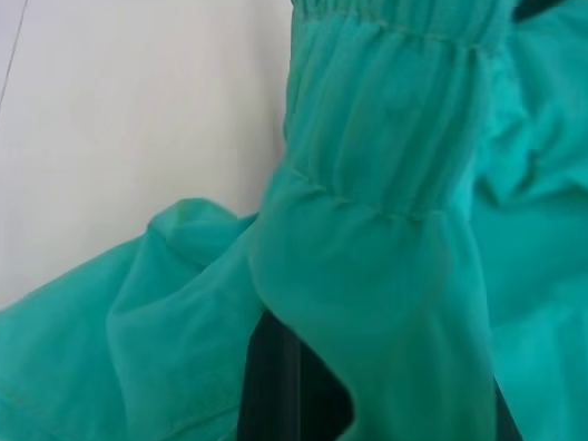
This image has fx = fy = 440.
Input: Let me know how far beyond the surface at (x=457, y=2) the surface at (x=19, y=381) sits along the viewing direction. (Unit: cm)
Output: Approx. 6.5 centimeters
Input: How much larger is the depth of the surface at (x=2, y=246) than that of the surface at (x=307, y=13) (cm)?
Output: Approx. 13.4 centimeters
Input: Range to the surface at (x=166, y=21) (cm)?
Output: Approx. 27.7 centimeters
